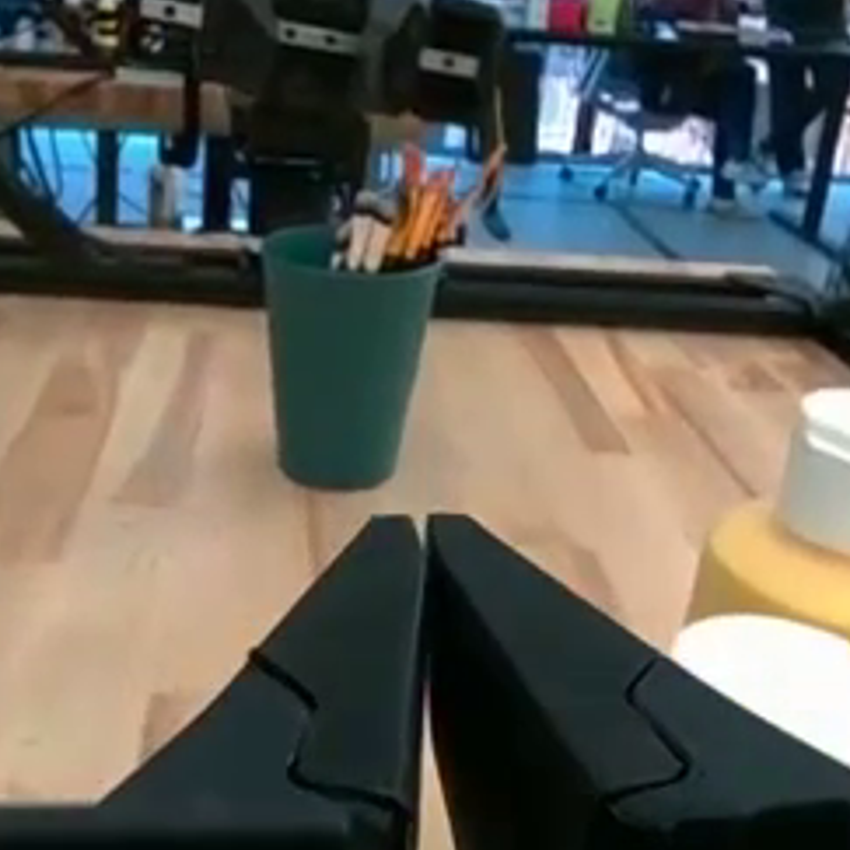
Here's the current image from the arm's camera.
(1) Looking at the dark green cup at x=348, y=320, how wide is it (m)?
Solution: I'd put it at 0.064 m.
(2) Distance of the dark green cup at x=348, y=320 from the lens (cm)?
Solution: About 47.9 cm.
